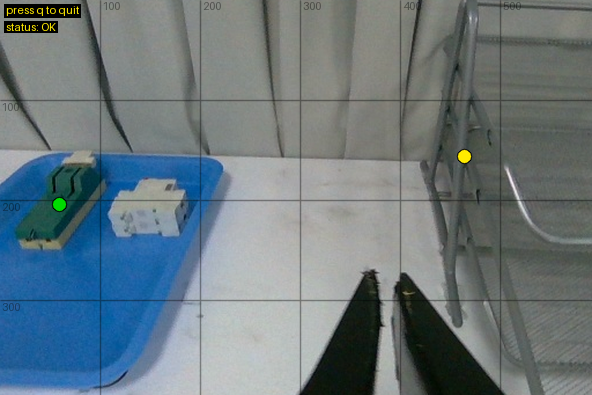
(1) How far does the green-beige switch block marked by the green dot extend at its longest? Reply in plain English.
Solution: Roughly 0.128m.
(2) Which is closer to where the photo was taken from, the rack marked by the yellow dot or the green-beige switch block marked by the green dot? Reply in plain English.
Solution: The rack, it seems.
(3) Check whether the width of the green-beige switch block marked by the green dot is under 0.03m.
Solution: no
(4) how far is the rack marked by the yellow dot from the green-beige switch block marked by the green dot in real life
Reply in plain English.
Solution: Roughly 0.454m in a straight line.
